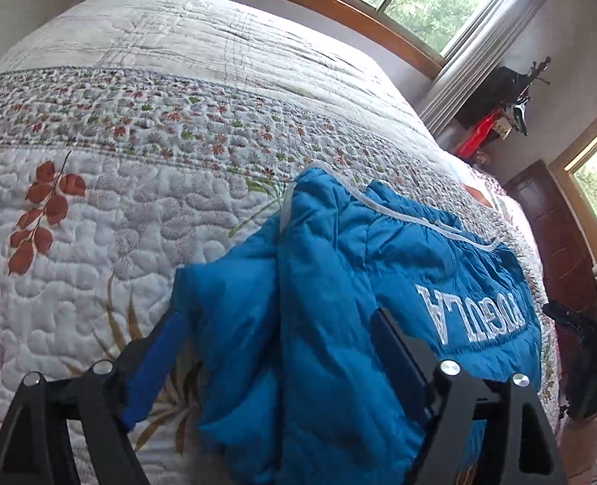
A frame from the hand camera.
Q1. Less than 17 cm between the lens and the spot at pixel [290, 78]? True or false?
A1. False

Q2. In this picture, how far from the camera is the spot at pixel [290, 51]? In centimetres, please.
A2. It's 51.0 cm away.

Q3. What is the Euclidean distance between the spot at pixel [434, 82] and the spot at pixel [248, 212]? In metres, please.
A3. My estimate is 2.139 m.

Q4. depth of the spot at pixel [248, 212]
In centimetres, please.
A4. Estimated at 23.0 cm.

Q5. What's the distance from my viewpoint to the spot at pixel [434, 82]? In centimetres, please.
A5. 165.5 cm.

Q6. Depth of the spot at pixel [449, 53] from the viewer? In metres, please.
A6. About 1.520 m from the camera.

